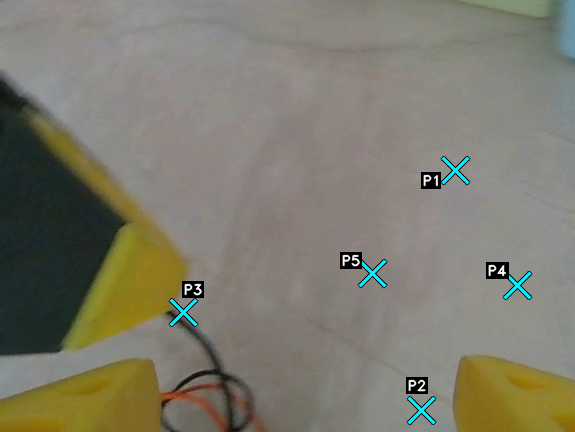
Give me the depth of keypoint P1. roughly 22.7cm
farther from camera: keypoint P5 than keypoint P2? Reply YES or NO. YES
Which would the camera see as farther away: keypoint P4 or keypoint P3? keypoint P3
